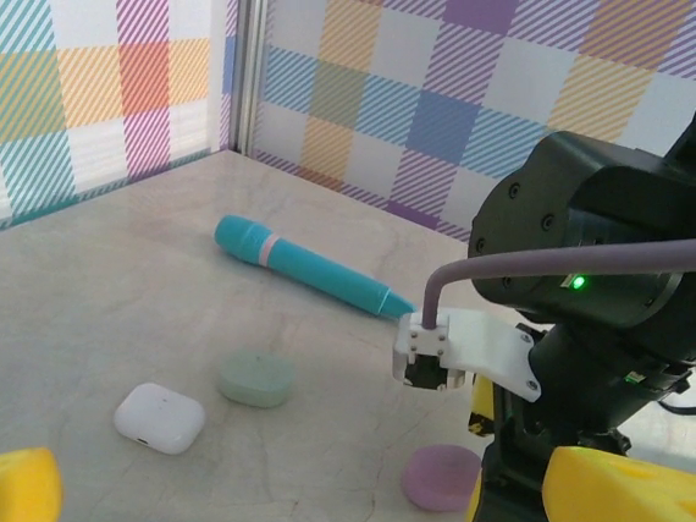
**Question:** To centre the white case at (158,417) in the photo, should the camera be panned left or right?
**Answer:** Left.

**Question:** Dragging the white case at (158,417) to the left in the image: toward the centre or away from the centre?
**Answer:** Away from the centre.

